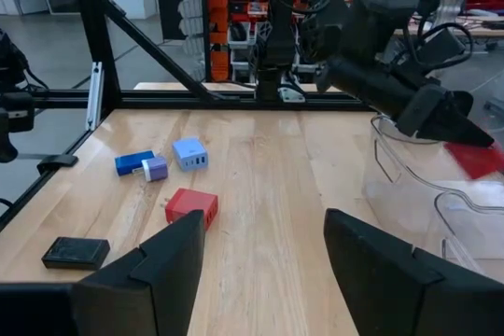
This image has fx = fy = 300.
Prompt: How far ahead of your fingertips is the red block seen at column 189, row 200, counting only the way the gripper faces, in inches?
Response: 10.0 in.

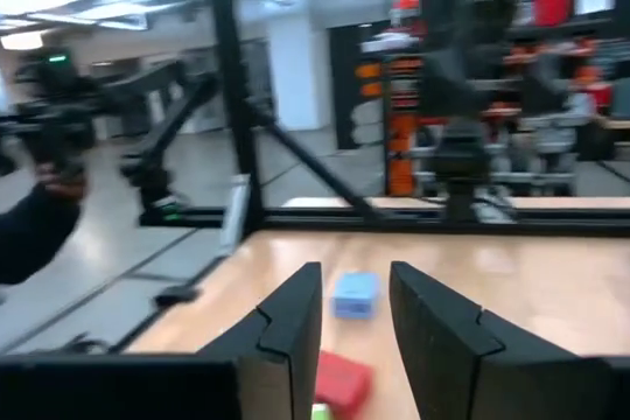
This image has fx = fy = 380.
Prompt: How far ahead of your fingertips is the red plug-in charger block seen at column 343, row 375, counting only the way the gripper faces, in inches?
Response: 5.7 in.

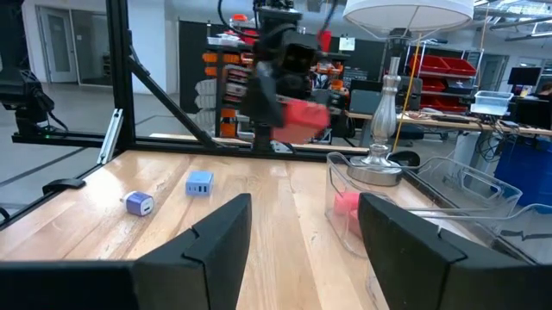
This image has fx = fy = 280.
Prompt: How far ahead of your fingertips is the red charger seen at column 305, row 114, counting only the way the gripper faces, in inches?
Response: 8.9 in.

